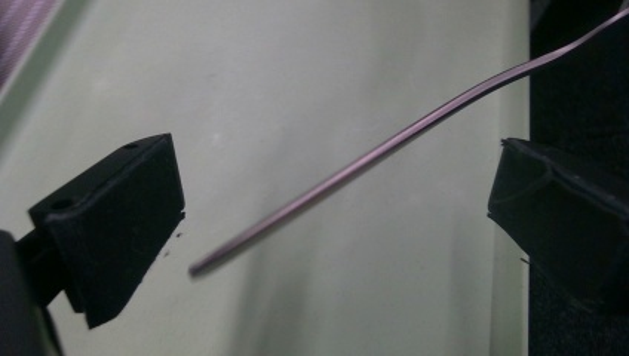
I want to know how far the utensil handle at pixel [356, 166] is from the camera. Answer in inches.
about 6.7 in
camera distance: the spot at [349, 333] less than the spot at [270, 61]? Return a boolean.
true
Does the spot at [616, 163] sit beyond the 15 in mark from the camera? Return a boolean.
false
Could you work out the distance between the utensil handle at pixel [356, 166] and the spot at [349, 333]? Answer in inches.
about 3.2 in
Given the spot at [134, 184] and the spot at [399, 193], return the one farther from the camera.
the spot at [399, 193]
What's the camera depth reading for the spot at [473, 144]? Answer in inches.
about 7.0 in
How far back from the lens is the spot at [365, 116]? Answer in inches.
about 7.0 in
